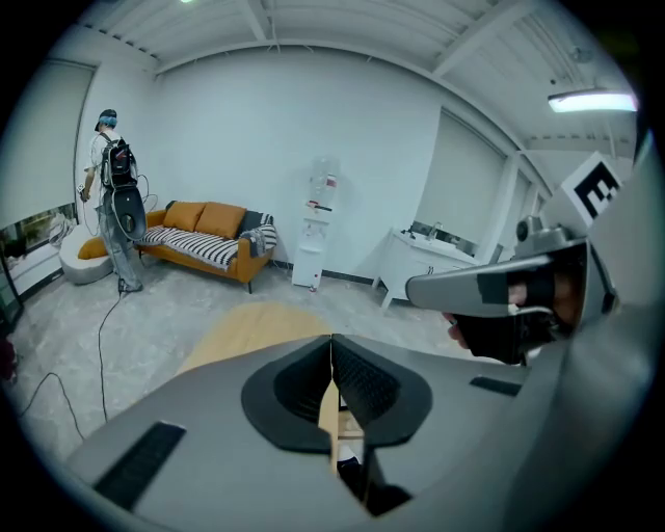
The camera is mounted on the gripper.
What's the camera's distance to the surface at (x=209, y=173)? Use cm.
The camera is separated from the surface at (x=209, y=173) by 140.5 cm.
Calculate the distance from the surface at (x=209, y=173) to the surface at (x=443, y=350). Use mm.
The surface at (x=443, y=350) lies at a distance from the surface at (x=209, y=173) of about 3094 mm.
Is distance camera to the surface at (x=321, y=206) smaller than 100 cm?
No.
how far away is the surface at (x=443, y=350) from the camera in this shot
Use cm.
The surface at (x=443, y=350) is at a depth of 116.1 cm.
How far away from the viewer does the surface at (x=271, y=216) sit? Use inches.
The surface at (x=271, y=216) is at a depth of 65.5 in.
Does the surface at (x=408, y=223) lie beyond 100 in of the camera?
No.
